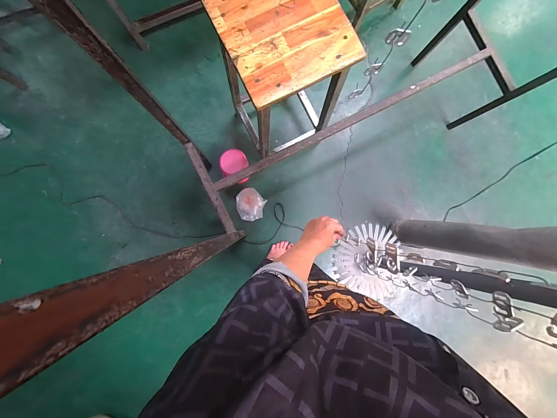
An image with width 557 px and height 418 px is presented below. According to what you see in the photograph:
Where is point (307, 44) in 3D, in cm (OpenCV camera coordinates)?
(7.1, -39.6, 58.9)

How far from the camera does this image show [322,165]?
3.974 ft

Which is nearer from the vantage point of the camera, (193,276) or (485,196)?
(193,276)

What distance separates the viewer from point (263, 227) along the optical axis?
1.160 m

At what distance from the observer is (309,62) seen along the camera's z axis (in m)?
0.579

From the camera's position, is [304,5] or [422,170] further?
[422,170]

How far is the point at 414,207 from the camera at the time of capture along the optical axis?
4.047 ft

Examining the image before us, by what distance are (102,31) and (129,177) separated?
78.1 cm

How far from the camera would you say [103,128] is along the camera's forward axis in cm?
116.7

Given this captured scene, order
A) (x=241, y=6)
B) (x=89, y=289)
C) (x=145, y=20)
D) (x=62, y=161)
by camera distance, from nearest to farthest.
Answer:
(x=89, y=289)
(x=241, y=6)
(x=145, y=20)
(x=62, y=161)

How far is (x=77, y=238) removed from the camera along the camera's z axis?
1.174m

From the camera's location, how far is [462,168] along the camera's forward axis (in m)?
1.258

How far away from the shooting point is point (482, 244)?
2.235ft

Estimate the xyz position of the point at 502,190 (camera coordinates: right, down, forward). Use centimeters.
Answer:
(114.5, -9.2, 125.1)

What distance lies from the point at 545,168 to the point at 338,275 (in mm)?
1403

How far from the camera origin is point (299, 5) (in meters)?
0.591

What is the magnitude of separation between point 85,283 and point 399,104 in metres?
1.447

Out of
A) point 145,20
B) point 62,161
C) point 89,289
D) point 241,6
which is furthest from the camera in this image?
point 62,161

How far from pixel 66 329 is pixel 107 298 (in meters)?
0.030

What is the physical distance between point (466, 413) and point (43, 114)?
1766mm

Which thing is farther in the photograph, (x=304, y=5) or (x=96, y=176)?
(x=96, y=176)

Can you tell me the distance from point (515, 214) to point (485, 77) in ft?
2.318

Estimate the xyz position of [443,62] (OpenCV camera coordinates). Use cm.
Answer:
(87.3, -77.4, 129.9)
